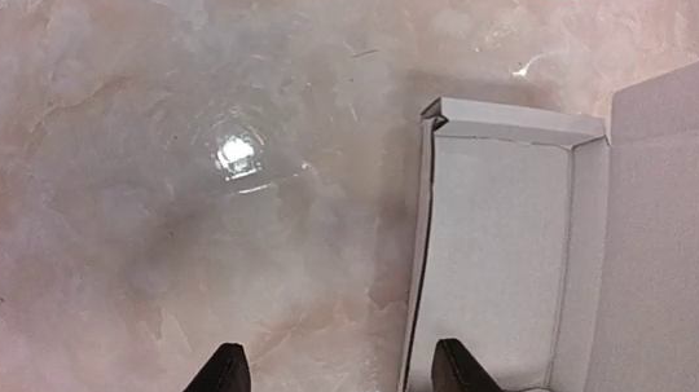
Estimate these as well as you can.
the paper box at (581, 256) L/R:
right
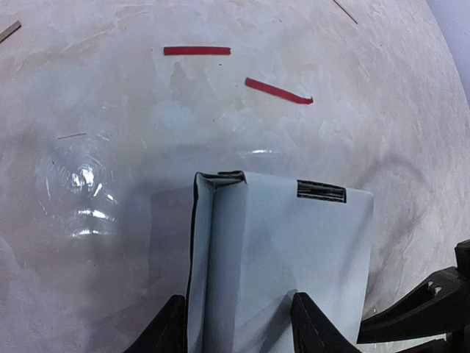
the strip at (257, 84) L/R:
right
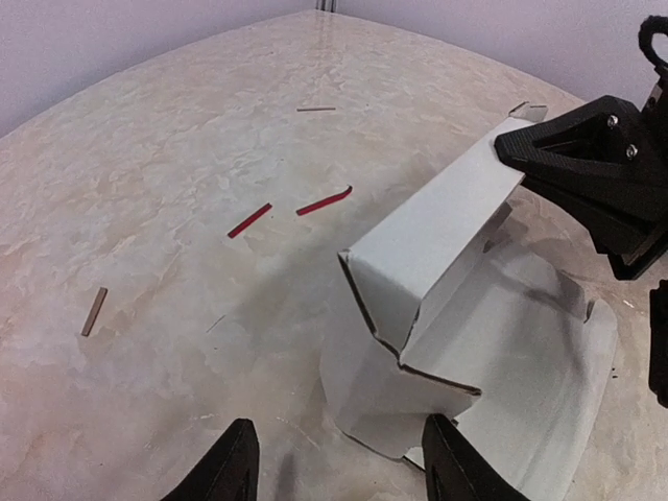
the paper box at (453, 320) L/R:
right
